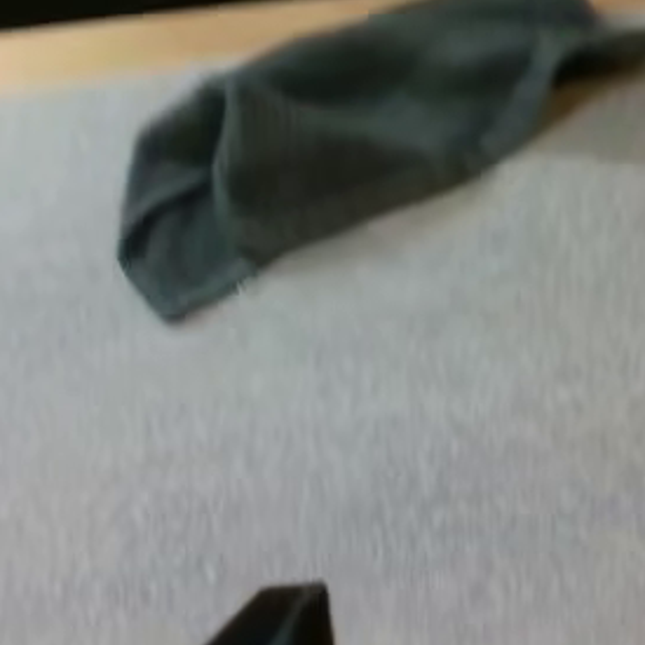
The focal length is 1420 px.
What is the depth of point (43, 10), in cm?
123.5
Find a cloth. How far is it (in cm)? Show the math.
Position in the image: (343, 125)
Edges: (122, 232), (589, 7)
Size in the image = √((589 − 122)² + (232 − 7)²) = 518 px
Physical size ≈ 26.1 cm
Distance from the camera = focal length × physical size ÷ size in the image = 1420 × 26.1 ÷ 518 = 71.5 cm
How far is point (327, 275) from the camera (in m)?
0.671
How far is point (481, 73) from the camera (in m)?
0.709
